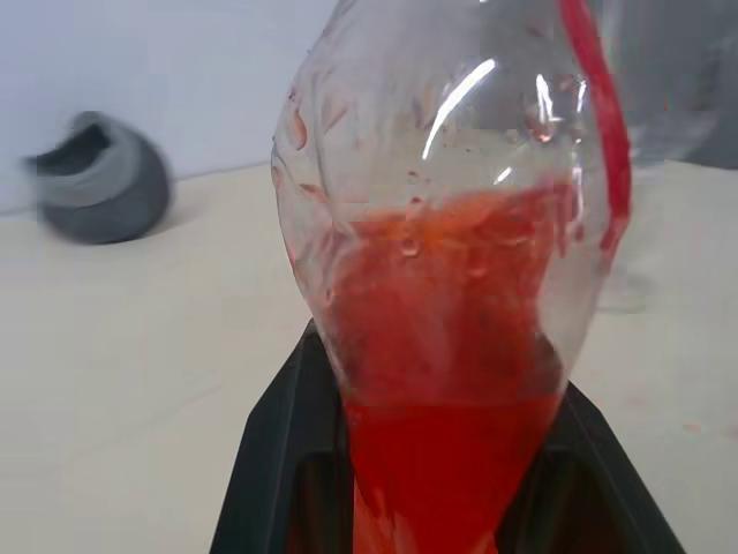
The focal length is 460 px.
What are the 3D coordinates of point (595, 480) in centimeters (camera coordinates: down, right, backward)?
(2.7, 3.0, -6.0)

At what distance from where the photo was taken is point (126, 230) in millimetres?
400

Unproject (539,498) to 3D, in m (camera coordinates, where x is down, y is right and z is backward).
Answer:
(0.031, 0.024, -0.064)

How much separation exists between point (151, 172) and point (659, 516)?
0.414 m

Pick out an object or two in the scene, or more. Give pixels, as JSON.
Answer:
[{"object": "drink", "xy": [461, 380]}]

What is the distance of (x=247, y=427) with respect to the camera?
0.064 metres

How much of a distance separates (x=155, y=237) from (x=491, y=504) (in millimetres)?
421

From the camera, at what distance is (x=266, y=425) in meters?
0.063

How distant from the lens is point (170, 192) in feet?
1.328

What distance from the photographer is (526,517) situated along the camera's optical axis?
6.5 centimetres

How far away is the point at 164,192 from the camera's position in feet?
1.300

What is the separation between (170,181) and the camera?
15.89 inches

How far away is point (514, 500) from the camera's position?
0.064 m

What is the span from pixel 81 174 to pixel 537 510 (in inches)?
16.85
